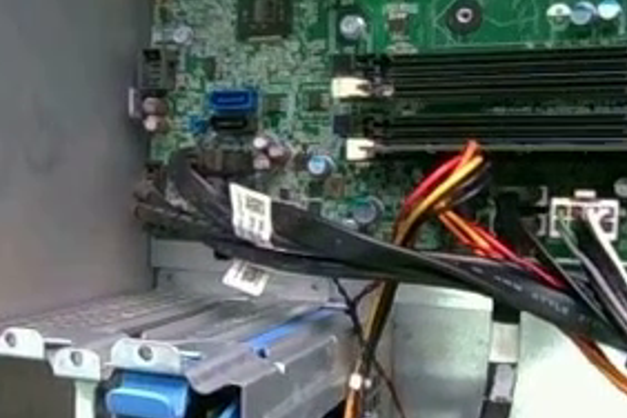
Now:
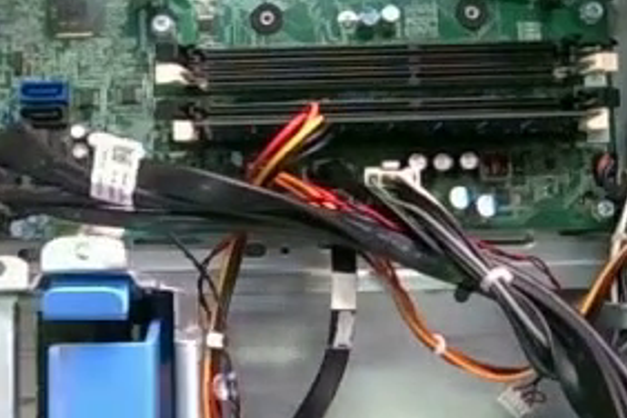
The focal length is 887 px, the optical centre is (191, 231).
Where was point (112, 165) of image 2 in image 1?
[248, 212]
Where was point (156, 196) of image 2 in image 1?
[293, 244]
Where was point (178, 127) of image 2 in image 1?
[352, 147]
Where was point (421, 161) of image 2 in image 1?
out of view
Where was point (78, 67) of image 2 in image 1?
[268, 72]
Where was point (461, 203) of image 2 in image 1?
out of view
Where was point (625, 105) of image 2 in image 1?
out of view
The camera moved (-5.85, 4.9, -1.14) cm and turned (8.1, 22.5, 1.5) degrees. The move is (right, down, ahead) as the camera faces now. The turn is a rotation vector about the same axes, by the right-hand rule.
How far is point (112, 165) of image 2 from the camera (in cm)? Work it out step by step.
In image 1: (248, 212)
Lens distortion: small
Corrected for the turn = (248, 212) rotated by (-8.1, -22.5, -1.5) degrees = (-112, 345)
Shift in x = -112 - 112 = -224 px
Pixels from centre = -112 - 191 = -303 px
Depth = (focal length * move right - pixels from centre * move ahead) / shift = (887 * (-5.85) - (-303) * (-1.14)) / (-224) = (-5188.95 - 345.42) / (-224) = -5534.37 / (-224) = 24.7 cm
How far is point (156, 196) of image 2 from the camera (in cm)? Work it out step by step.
In image 1: (293, 244)
Lens distortion: small
Corrected for the turn = (293, 244) rotated by (-8.1, -22.5, -1.5) degrees = (-62, 377)
Shift in x = -62 - 156 = -218 px
Pixels from centre = -62 - 191 = -253 px
Depth = (focal length * move right - pixels from centre * move ahead) / shift = (887 * (-5.85) - (-253) * (-1.14)) / (-218) = (-5188.95 - 288.42) / (-218) = -5477.37 / (-218) = 25.1 cm
